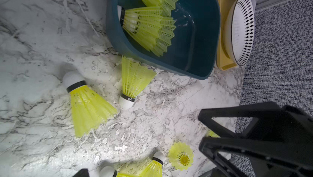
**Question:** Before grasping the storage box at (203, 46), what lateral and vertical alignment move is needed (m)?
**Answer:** Centering the claw on the storage box at (203, 46) means moving it 0.136 m right and 0.064 m up.

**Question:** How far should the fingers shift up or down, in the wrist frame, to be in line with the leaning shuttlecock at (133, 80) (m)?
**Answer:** Looking through the wrist camera, the vertical separation between the gripper's forward line and the leaning shuttlecock at (133, 80) is 0.029 m up.

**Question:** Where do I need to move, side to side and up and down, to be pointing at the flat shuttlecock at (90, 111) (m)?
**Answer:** Aiming the tool tip at the flat shuttlecock at (90, 111) without moving forward requires 0.071 m left and 0.008 m up.

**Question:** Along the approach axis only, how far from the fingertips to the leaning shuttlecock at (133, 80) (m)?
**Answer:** Moving straight along its axis, the tool tip reaches the level of the leaning shuttlecock at (133, 80) after 0.127 m.

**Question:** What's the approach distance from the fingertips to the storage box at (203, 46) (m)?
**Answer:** In the gripper's forward direction, the gap from the tips to the storage box at (203, 46) measures 0.267 m.

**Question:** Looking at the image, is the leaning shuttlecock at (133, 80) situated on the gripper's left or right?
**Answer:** To bring the tool in line with the leaning shuttlecock at (133, 80), nudge it left.

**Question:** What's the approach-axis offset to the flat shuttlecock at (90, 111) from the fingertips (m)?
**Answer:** The approach-axis offset between the TCP and the flat shuttlecock at (90, 111) is 0.074 m.

